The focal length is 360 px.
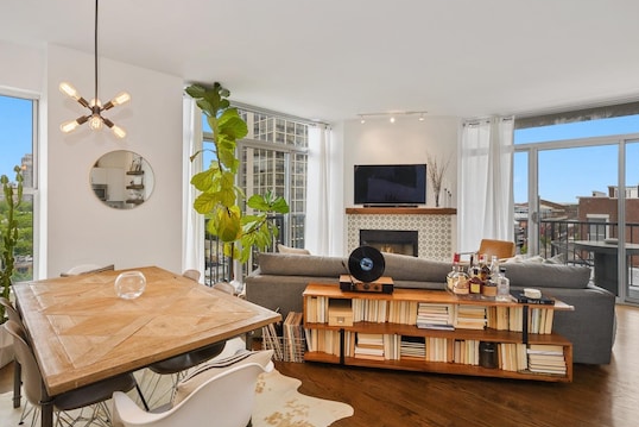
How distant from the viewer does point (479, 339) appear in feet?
8.34

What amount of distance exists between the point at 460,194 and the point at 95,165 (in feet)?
16.5

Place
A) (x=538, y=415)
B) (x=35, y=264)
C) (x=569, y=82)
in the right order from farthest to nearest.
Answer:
(x=569, y=82), (x=35, y=264), (x=538, y=415)

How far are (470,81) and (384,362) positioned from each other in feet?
10.2

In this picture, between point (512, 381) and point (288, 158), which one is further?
point (288, 158)

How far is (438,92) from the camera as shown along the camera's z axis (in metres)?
4.36

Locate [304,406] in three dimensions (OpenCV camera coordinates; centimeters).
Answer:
(-10, 117, 222)

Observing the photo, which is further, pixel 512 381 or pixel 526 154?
pixel 526 154

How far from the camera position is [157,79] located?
3518 mm

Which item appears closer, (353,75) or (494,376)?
(494,376)

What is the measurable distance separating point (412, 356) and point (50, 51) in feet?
12.5

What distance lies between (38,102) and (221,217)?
200 centimetres

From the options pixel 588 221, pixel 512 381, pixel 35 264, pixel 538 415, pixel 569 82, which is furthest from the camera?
pixel 588 221

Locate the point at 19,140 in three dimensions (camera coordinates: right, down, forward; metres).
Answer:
(-2.74, -0.66, 3.10)

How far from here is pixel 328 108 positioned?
5.15m

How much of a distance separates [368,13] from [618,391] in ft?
10.0

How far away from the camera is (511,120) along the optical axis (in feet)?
17.6

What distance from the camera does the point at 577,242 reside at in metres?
5.13

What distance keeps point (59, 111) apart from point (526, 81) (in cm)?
465

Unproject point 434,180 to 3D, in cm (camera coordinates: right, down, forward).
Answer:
(181, -54, 571)

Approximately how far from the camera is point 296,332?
2805mm

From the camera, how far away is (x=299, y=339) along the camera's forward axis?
9.27 ft

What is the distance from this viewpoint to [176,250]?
3763 millimetres
